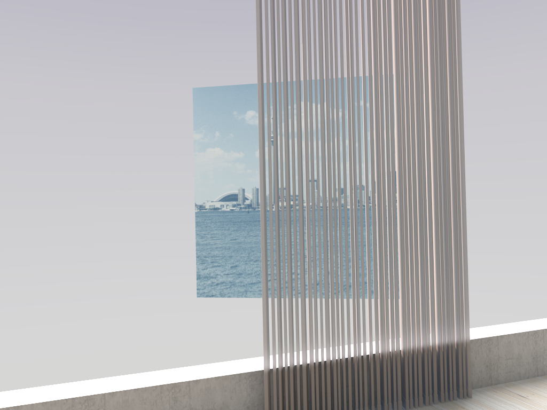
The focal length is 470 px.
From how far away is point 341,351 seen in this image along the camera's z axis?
2.20 metres

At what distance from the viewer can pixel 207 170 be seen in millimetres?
33033

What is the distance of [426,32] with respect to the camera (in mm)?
2340

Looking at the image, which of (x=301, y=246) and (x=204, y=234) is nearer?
(x=301, y=246)

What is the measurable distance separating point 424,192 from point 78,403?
1.78 metres

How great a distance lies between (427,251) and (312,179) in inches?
27.5

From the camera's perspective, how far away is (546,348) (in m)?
2.68

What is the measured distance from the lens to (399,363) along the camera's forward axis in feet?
7.36

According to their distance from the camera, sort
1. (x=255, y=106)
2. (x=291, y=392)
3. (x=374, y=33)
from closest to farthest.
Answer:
(x=291, y=392) → (x=374, y=33) → (x=255, y=106)

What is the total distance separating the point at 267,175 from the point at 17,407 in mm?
30684

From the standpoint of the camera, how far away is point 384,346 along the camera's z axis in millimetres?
2215

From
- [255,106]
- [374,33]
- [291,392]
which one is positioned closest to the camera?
[291,392]

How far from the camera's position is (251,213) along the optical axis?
32492 millimetres

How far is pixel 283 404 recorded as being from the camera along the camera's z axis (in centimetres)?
209

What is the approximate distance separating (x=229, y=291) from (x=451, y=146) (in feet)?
102

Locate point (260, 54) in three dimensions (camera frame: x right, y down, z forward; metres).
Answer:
(-0.06, -0.64, 2.03)

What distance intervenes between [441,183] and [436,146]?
7.3 inches

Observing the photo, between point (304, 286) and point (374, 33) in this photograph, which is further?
point (374, 33)

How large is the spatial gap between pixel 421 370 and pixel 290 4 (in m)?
1.81

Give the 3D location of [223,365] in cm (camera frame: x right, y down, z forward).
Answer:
(-23, 73, 216)

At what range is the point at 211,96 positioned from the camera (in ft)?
108

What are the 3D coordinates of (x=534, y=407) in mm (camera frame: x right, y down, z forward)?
(1240, 963, 2251)
